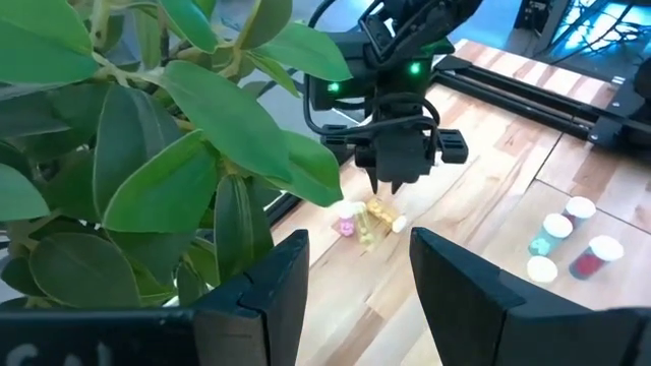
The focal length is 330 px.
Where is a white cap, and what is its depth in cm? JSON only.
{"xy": [541, 267], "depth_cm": 34.0}
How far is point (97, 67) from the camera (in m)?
0.082
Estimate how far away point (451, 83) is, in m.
0.700
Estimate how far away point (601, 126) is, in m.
0.557
